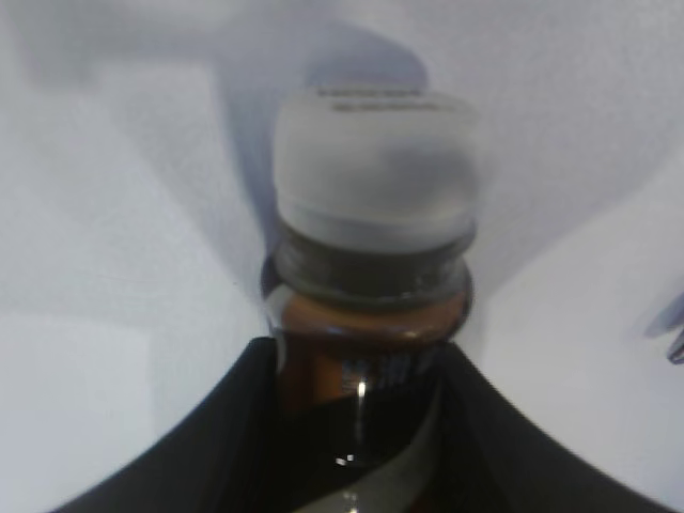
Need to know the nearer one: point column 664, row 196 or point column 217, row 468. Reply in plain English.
That would be point column 217, row 468.
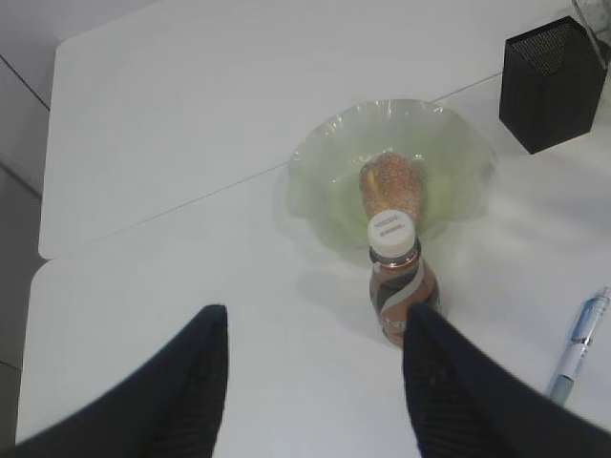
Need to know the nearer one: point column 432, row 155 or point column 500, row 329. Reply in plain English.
That would be point column 500, row 329.
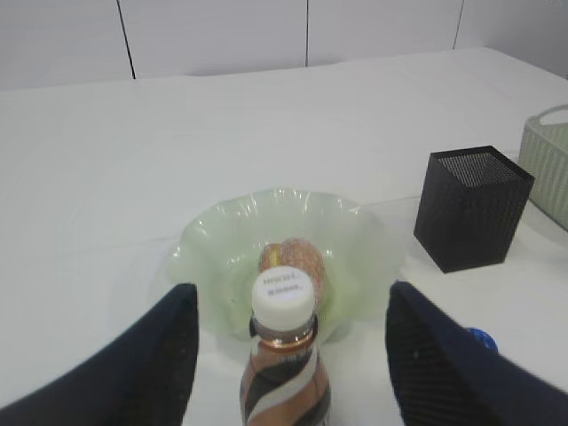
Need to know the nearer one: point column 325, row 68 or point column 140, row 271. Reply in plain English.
That would be point column 140, row 271.
